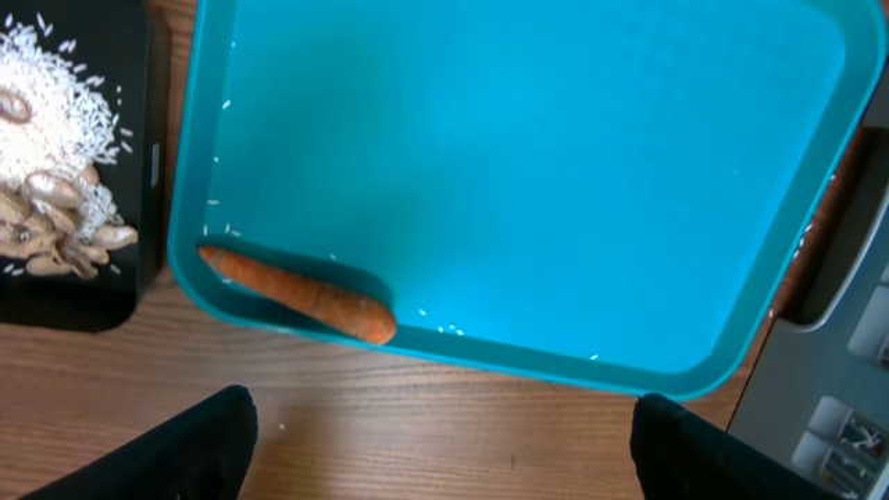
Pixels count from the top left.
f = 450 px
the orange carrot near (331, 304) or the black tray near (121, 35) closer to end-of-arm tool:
The orange carrot.
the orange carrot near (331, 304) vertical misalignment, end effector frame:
7.7 centimeters down.
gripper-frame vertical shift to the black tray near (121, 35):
7.1 centimeters up.
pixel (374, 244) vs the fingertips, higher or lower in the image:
Higher.
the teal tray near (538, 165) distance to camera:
29.4 centimeters.
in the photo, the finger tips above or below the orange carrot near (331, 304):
Below.
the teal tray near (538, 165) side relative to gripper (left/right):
Right.
